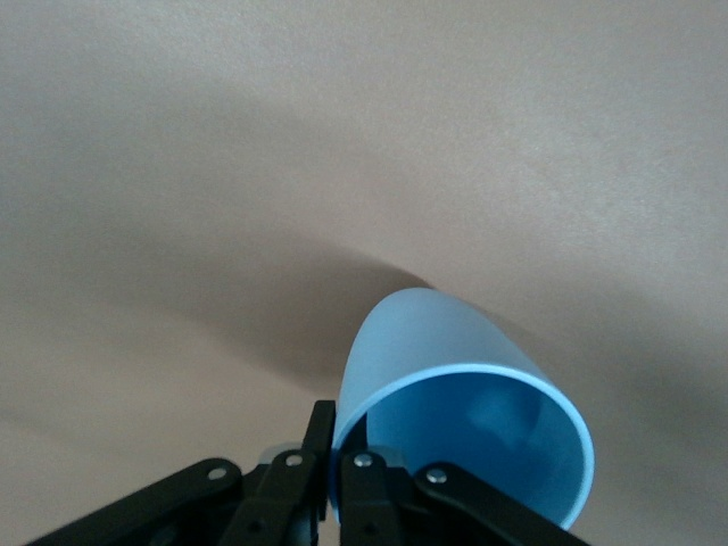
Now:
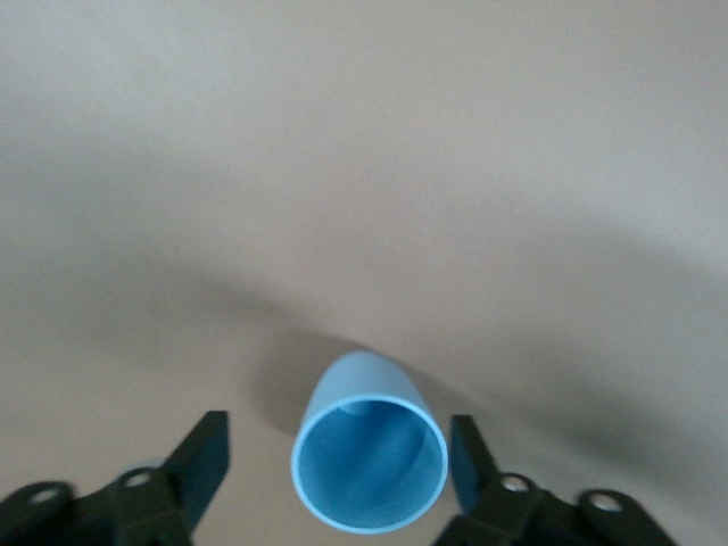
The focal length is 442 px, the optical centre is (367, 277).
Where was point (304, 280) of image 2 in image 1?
[337, 174]
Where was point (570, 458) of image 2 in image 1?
[702, 433]
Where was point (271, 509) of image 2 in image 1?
hidden
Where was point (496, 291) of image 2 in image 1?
[619, 193]
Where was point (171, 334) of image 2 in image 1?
[158, 251]
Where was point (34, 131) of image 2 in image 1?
out of view
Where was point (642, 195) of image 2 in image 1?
out of view
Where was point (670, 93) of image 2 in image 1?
out of view
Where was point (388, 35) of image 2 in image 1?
out of view
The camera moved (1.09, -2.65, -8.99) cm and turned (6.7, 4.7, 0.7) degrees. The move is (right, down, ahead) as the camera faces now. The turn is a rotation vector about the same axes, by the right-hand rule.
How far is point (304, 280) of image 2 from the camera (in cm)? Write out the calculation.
Match in image 1: (337, 174)
Lens distortion: small
Without the rotation = (337, 174) rotated by (-6.7, -4.7, -0.7) degrees = (300, 227)
Parallax in y = 227 - 280 = -53 px
Pixels from centre = 227 - 277 = -50 px
Depth = (focal length * move down - pixels from centre * move ahead) / parallax = (442 * (-2.65) - (-50) * (-8.99)) / (-53) = (-1171.3 - 449.5) / (-53) = -1620.8 / (-53) = 30.6 cm
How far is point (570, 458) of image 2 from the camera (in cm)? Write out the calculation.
Match in image 1: (702, 433)
Lens distortion: small
Without the rotation = (702, 433) rotated by (-6.7, -4.7, -0.7) degrees = (664, 479)
Parallax in x = 664 - 570 = 94 px
Pixels from centre = 664 - 367 = 297 px
Depth = (focal length * move right - pixels from centre * move ahead) / parallax = (442 * 1.09 - 297 * (-8.99)) / 94 = (481.78 - (-2670.03)) / 94 = 3151.81 / 94 = 33.5 cm
